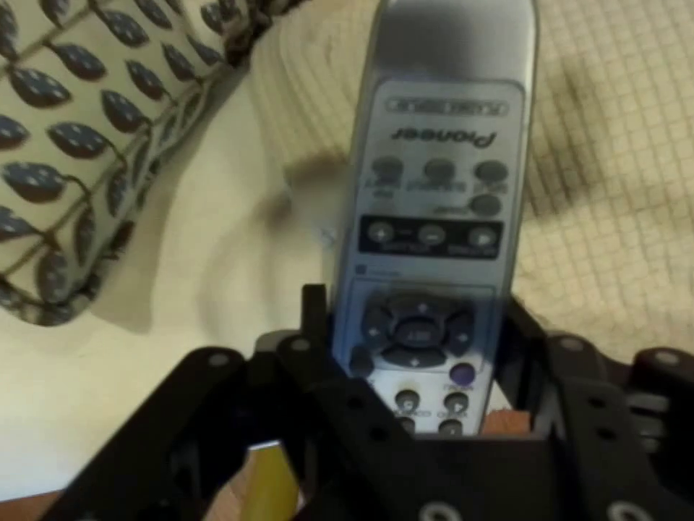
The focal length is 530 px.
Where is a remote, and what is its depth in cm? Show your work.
Pixel: (442, 127)
Edge pixels: (350, 200), (519, 223)
Size in pixels = sqrt((519 - 350)^2 + (223 - 200)^2) = 171 px
Physical size ≈ 4.4 cm
Depth = focal length * physical size / size in pixels = 530 * 4.4 / 171 = 13.6 cm
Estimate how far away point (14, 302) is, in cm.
17.7
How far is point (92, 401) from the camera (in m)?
0.26
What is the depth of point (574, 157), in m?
0.20
